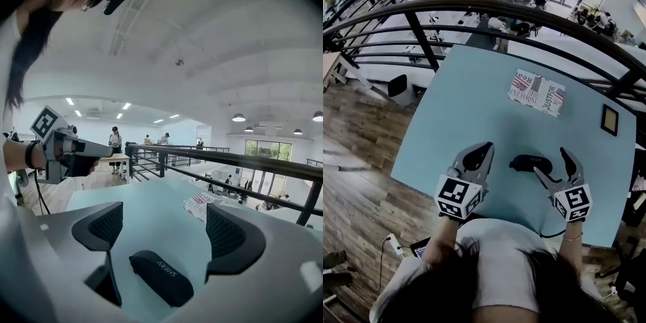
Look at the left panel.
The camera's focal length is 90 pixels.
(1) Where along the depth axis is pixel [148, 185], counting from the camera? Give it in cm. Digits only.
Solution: 68.9
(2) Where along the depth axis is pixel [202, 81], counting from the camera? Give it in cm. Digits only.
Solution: 264.7
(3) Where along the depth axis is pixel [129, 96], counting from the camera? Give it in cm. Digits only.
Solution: 213.3
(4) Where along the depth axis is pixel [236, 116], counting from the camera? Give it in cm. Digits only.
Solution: 258.6
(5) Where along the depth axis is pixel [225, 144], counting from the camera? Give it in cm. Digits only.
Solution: 547.7
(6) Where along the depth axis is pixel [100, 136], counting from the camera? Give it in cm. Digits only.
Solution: 557.0
